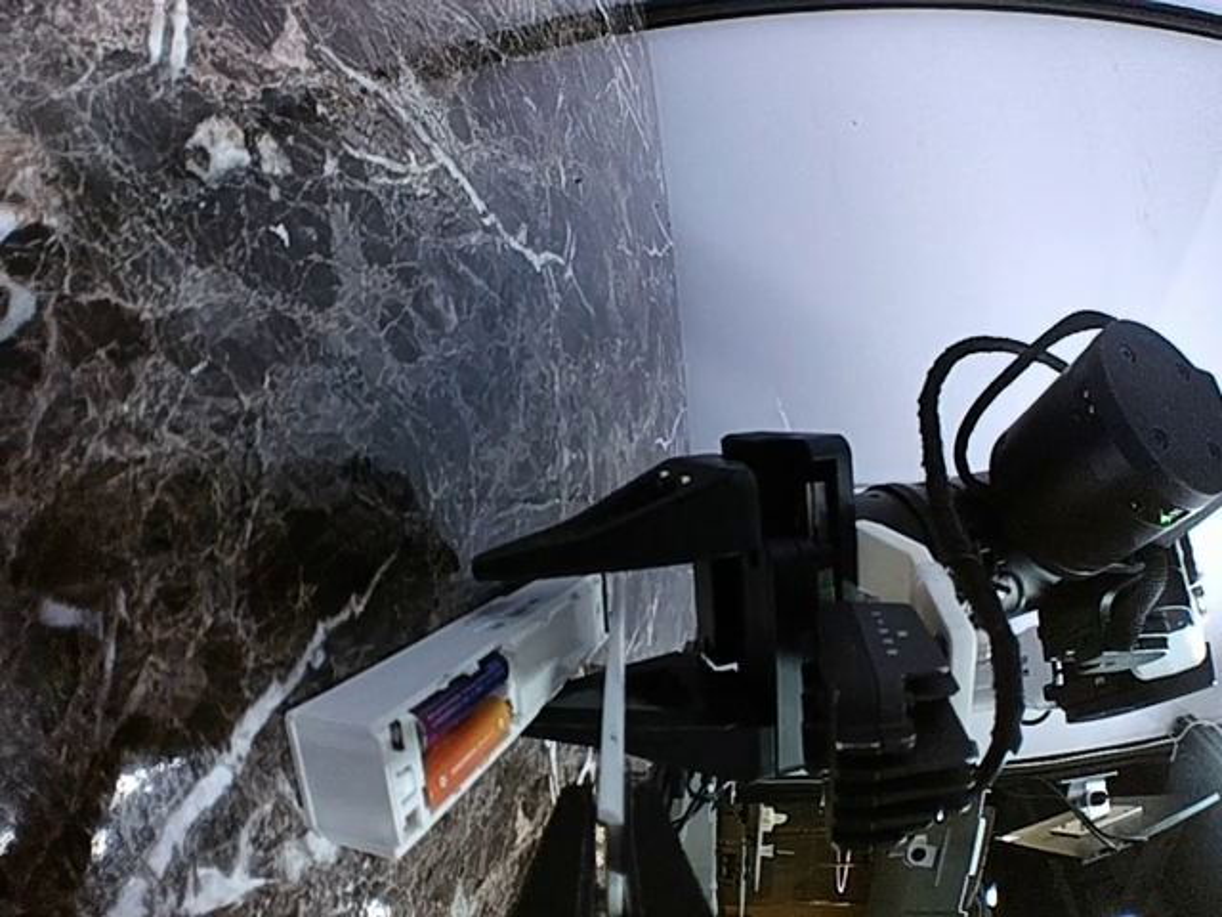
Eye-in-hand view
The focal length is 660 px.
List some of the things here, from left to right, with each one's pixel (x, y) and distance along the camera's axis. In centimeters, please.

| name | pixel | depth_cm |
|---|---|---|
| purple battery | [449, 707] | 12.5 |
| orange battery | [451, 761] | 12.1 |

